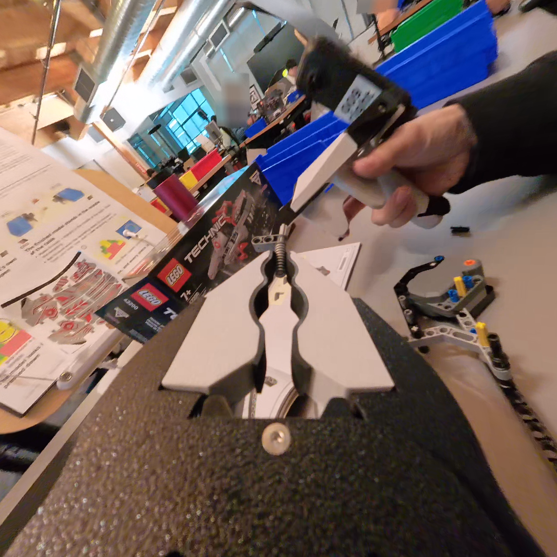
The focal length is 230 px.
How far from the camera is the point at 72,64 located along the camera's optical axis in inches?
173.70

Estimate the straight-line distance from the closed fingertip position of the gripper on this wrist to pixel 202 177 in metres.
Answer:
2.155

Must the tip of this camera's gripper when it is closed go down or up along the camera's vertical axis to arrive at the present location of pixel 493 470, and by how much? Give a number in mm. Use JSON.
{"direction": "down", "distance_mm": 118}

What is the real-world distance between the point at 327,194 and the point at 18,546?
0.795ft

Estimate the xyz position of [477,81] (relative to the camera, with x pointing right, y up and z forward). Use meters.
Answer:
(0.404, 0.399, 0.474)

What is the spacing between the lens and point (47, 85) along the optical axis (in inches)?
163.18

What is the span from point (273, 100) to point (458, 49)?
3.129 m

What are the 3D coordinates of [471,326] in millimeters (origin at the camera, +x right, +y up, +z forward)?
(130, -32, 157)

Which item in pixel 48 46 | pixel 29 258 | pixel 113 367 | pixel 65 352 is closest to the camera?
pixel 65 352

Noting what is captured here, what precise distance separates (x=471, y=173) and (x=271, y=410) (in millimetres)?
265

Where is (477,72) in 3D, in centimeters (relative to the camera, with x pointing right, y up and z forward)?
(39.5, 41.0, 46.5)

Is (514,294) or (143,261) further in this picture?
(143,261)

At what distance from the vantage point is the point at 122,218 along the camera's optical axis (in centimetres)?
38.4

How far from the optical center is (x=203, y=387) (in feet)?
0.209

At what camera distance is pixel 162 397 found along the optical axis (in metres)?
0.062

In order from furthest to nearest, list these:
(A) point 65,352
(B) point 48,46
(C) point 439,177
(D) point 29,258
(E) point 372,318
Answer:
(B) point 48,46 > (D) point 29,258 > (A) point 65,352 > (C) point 439,177 > (E) point 372,318

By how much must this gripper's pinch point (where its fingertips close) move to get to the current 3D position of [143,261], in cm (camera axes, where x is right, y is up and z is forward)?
(-18.1, 0.9, 16.1)

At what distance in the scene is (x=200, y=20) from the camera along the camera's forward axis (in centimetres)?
491.1

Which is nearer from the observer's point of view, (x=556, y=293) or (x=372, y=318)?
(x=372, y=318)

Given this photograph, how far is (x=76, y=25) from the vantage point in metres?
3.552

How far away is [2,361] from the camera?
0.269 metres

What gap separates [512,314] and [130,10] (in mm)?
5075

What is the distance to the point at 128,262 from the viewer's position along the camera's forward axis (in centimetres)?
36.3

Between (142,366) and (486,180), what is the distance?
0.292 meters

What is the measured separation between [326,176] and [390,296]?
5.51 inches

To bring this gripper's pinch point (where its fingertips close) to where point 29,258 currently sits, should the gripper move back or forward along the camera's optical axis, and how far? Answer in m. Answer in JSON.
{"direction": "forward", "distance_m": 0.161}

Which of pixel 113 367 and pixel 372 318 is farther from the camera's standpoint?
pixel 113 367
